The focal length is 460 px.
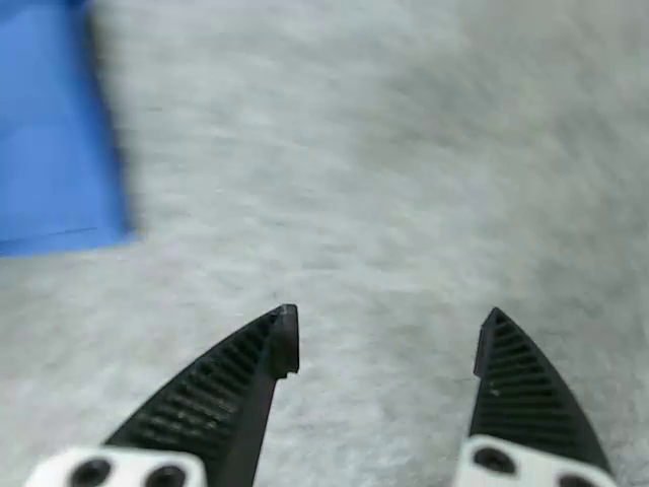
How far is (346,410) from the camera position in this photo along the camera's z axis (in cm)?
21.1

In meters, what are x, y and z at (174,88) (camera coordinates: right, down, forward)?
(-0.051, -0.056, 0.172)

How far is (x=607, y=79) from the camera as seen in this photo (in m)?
0.17

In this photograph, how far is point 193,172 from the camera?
18.0 centimetres

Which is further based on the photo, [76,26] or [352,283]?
[352,283]

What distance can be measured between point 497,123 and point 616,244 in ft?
0.23

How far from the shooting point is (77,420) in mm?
217

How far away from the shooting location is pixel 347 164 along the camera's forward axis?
177 millimetres

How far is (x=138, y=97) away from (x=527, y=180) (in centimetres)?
15.0

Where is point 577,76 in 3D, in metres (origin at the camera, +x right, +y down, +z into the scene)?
(0.094, -0.058, 0.166)

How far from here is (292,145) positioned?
0.577ft

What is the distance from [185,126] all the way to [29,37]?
0.186 ft

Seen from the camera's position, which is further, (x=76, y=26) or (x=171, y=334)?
(x=171, y=334)

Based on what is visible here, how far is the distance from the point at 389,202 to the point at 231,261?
68 millimetres

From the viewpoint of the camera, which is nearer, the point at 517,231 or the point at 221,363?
the point at 221,363

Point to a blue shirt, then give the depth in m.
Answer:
(51, 122), 0.171 m

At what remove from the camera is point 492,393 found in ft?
0.31

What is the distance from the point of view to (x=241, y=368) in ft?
0.34
